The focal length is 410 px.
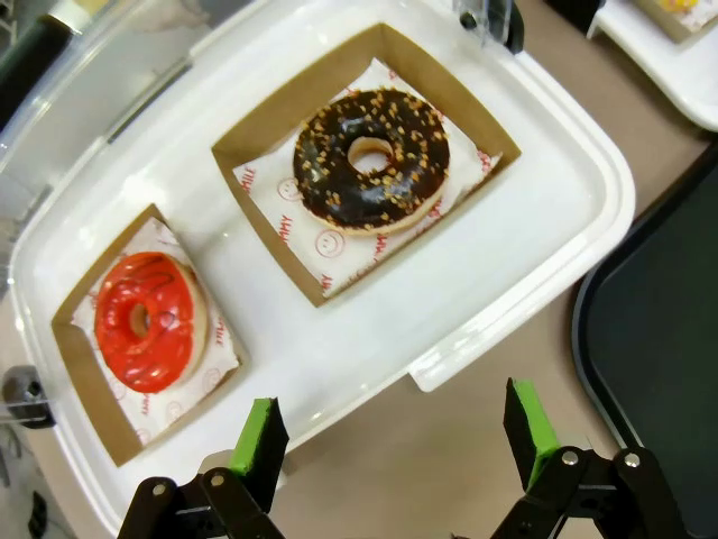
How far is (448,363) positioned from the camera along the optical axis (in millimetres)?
209

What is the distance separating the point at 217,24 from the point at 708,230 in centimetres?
39.7

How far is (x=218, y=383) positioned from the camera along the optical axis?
24.5 centimetres

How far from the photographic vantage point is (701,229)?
0.20 m

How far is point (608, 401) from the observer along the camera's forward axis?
209mm

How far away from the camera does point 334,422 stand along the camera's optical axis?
8.94 inches

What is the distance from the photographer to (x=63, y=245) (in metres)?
0.31

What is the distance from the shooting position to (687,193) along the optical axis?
209 millimetres

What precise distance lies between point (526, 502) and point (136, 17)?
0.34 m

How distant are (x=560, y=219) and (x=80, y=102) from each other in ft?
1.17

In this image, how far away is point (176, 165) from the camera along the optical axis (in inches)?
11.32

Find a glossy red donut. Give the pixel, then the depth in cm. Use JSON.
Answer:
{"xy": [144, 319], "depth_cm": 25.0}

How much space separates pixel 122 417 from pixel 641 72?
18.71 inches

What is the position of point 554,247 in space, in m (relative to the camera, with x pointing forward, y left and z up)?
(0.222, -0.116, 0.017)

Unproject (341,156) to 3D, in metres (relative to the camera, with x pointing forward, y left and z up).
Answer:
(0.222, 0.010, 0.067)

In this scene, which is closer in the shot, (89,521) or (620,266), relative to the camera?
(620,266)

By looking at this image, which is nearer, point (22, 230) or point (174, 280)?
point (174, 280)
